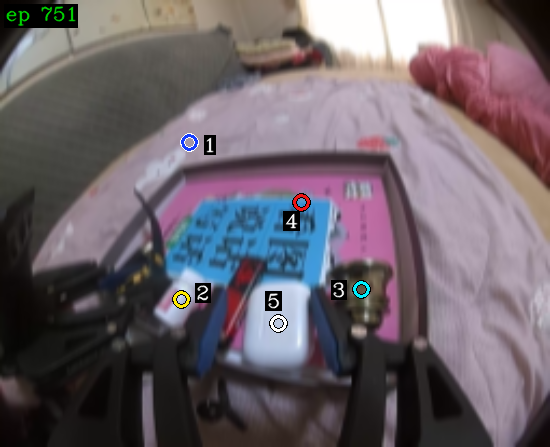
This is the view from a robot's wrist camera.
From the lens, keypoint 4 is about 22.0 centimeters away.
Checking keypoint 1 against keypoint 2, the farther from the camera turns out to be keypoint 1.
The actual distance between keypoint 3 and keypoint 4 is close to 13.3 centimeters.
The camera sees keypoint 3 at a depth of 10.4 centimeters.
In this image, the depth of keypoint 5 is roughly 11.6 centimeters.
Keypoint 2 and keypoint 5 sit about 7.8 centimeters from each other.
